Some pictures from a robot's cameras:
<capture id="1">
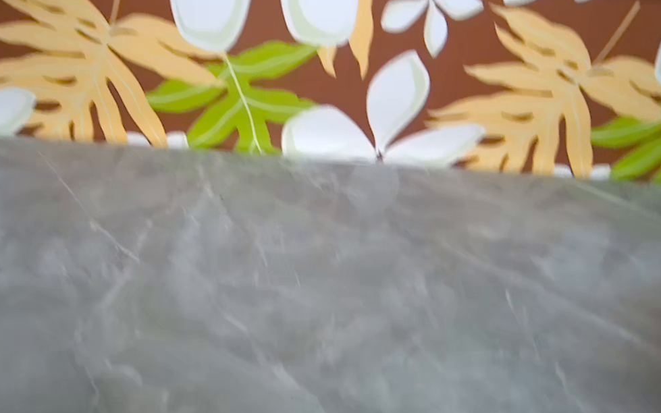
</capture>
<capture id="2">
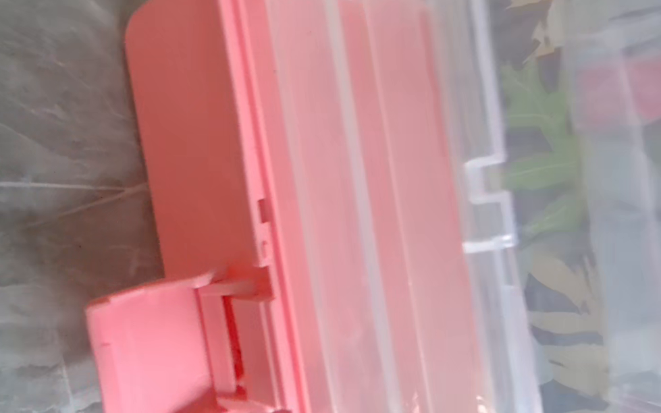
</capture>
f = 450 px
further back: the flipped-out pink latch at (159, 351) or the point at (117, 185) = The point at (117, 185).
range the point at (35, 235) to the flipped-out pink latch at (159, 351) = 2.3 inches.
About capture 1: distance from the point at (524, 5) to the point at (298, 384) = 16.2 inches.
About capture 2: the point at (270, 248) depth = 5.6 inches.
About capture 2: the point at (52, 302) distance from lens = 5.8 inches.
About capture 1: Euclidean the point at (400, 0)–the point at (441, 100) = 4.6 inches.
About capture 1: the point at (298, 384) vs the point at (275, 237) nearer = The point at (298, 384).
